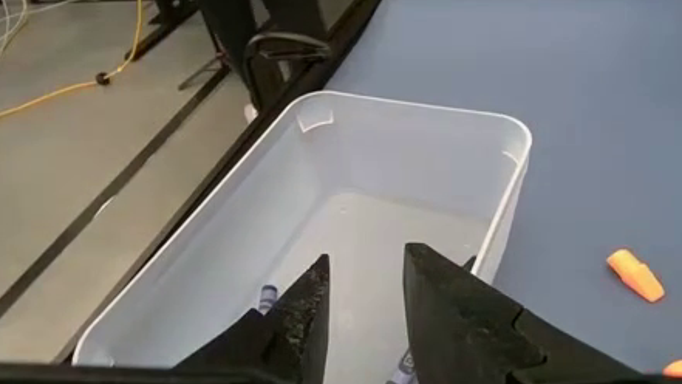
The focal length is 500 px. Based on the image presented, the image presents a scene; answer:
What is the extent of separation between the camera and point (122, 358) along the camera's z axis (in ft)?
0.656

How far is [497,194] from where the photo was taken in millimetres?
257

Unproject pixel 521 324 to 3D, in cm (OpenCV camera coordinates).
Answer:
(2.5, 1.8, 7.2)

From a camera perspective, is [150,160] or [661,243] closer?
[661,243]

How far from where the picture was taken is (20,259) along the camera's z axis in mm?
1553

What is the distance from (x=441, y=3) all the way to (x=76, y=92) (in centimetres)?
239.2

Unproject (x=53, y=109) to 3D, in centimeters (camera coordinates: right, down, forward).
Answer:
(-138.4, -39.8, 230.3)

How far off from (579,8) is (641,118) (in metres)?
0.146

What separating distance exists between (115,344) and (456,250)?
0.553 feet

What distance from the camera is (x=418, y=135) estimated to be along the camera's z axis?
26.0 centimetres

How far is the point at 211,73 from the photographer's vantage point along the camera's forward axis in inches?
87.48

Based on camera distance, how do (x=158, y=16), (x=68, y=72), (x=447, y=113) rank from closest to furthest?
1. (x=447, y=113)
2. (x=68, y=72)
3. (x=158, y=16)

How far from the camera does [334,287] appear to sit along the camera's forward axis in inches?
10.33

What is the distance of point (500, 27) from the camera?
16.36 inches

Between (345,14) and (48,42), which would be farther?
(48,42)

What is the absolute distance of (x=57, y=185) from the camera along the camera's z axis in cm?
181.9

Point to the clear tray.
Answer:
[487,144]

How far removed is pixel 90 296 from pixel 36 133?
45.62 inches
